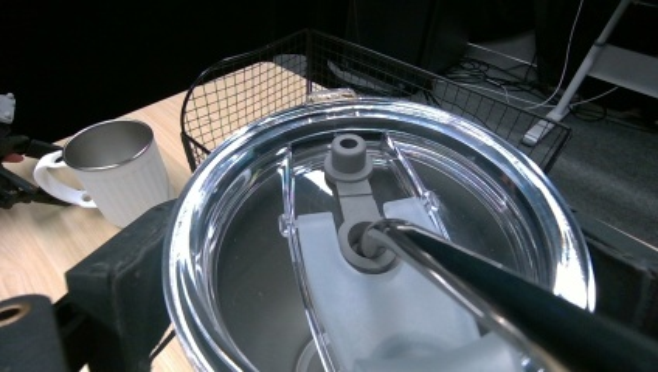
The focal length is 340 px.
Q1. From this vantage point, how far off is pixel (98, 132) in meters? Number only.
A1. 0.37

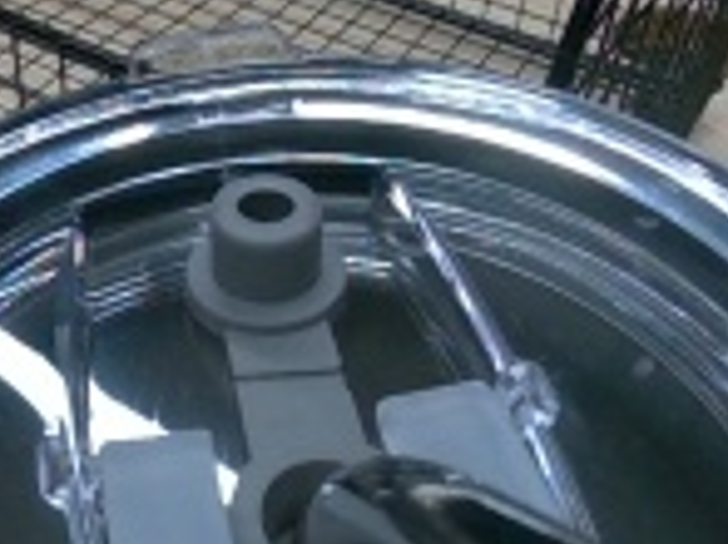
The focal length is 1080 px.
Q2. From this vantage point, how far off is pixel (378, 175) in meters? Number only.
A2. 0.10

